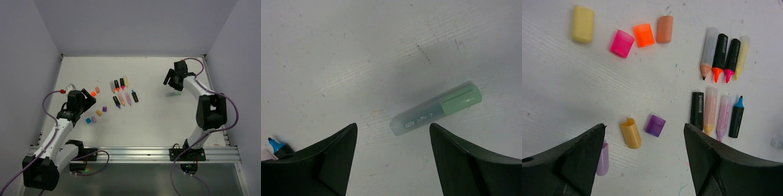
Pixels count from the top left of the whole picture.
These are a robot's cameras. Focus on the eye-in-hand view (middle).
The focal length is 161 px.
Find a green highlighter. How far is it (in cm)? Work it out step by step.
Position in the image: (436, 109)
Endpoints: (390, 127), (478, 89)
Apparent span = sqrt((478 - 390)**2 + (127 - 89)**2) = 96 px
True span ~ 12.3 cm
Depth = focal length * true span / apparent span = 161 * 12.3 / 96 = 20.6 cm
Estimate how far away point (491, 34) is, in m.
0.174
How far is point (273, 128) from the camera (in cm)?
27.7
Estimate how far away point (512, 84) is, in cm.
18.3
